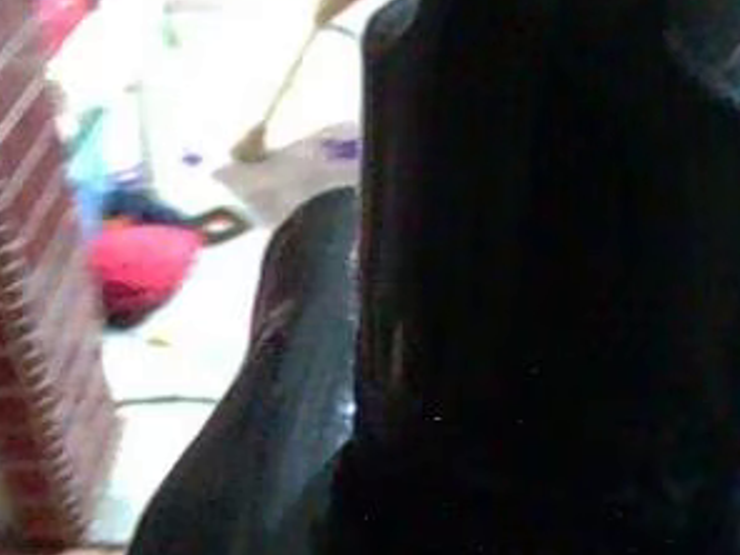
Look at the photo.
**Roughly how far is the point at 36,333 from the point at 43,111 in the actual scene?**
18.3 cm

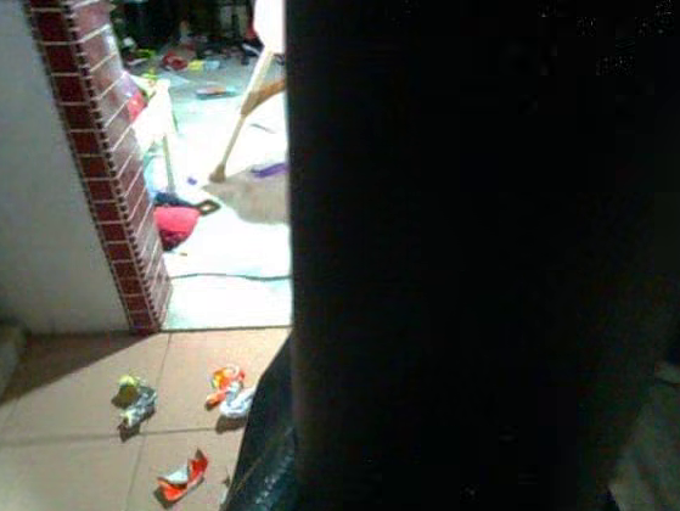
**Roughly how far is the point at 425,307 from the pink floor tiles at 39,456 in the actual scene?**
107.6 cm

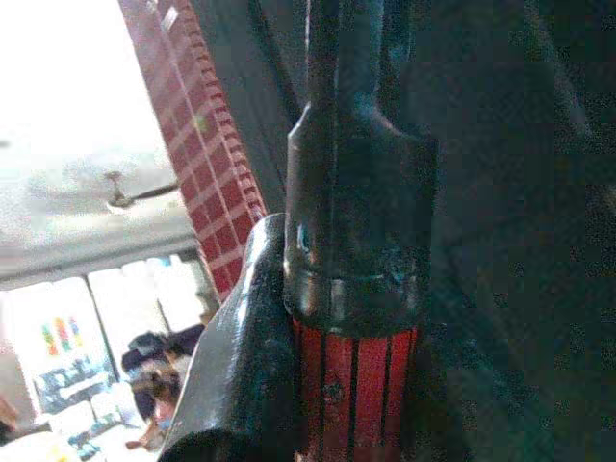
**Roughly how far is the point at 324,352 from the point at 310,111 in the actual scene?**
3.8 cm

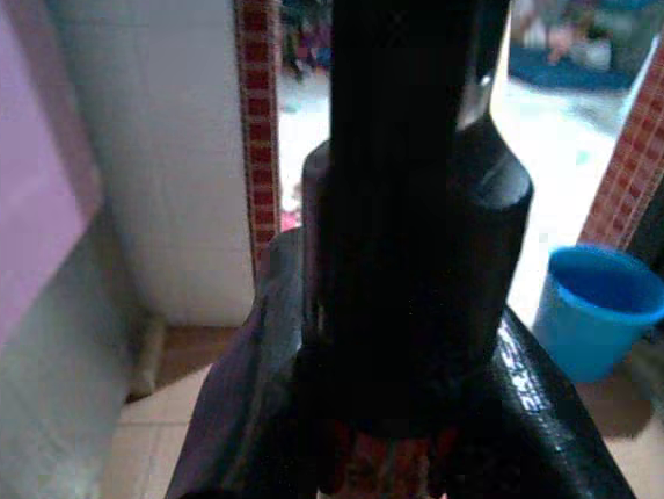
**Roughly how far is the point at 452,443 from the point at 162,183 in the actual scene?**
95.7 cm

